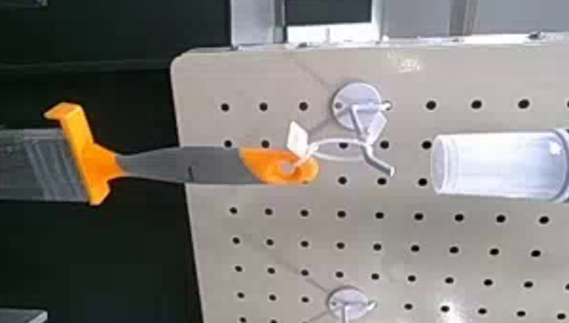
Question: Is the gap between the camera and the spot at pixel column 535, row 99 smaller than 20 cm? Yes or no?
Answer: no

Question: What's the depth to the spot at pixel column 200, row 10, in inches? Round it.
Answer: I'd say 12 in.

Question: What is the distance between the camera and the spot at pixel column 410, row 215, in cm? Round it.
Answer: It's 32 cm away.

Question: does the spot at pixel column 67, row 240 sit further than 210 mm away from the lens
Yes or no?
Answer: yes

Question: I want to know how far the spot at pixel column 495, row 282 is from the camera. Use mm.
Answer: Estimated at 339 mm.

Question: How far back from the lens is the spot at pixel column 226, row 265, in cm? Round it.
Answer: Around 36 cm.

